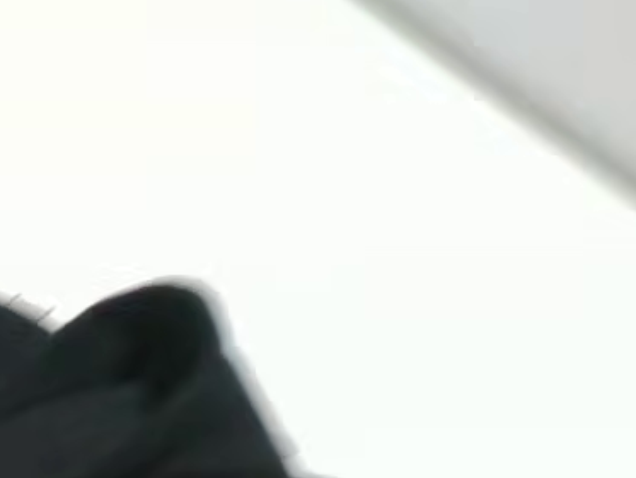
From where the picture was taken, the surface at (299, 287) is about 470 millimetres away.
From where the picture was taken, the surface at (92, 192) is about 462 millimetres away.
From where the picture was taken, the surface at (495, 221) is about 511 millimetres away.
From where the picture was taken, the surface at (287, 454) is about 437 millimetres away.
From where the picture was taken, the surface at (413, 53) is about 541 millimetres away.
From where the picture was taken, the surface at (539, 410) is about 476 millimetres away.
